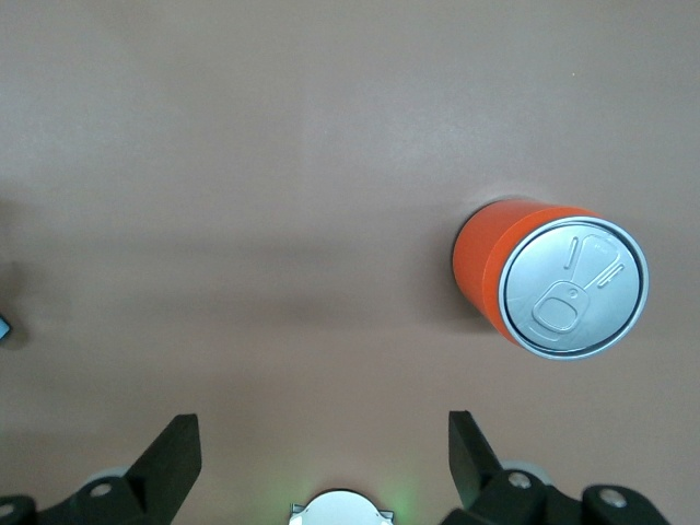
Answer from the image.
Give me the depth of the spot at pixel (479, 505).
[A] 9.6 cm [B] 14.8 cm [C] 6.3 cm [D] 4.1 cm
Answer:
A
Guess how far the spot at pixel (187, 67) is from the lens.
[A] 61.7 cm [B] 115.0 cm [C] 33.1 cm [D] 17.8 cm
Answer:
A
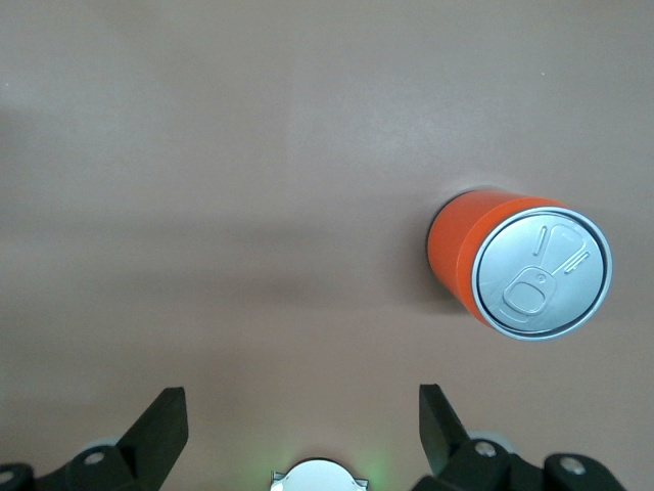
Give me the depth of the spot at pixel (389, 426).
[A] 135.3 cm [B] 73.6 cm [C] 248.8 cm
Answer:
B
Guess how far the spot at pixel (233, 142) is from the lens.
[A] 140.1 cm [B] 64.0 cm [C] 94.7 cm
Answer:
B
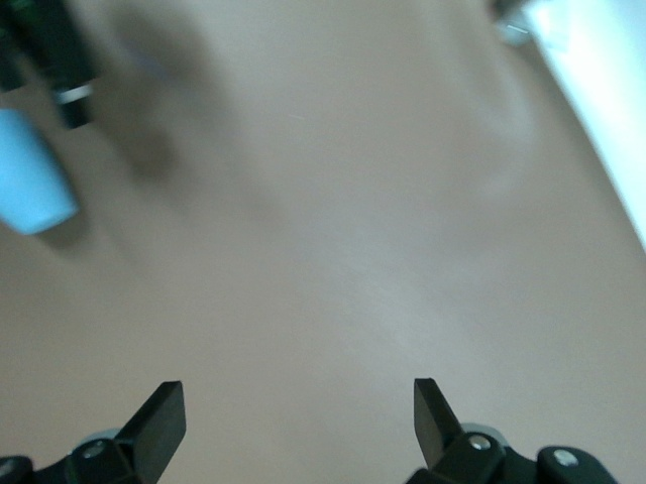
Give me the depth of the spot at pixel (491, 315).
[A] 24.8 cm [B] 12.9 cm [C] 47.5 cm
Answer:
C
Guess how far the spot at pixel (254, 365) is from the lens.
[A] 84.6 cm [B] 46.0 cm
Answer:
B
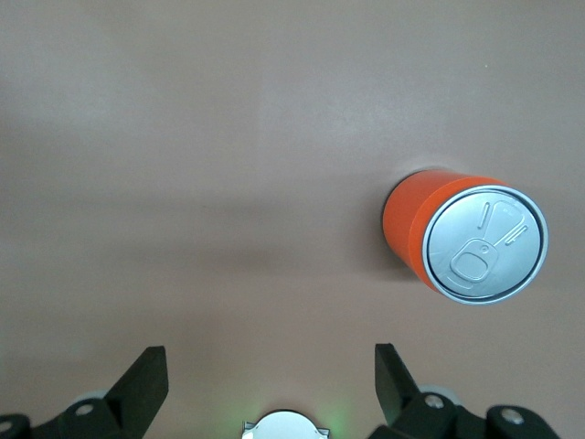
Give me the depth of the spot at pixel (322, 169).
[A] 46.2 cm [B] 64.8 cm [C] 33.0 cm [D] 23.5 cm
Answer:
B
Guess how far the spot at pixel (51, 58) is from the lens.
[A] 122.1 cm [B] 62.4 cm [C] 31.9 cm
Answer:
B
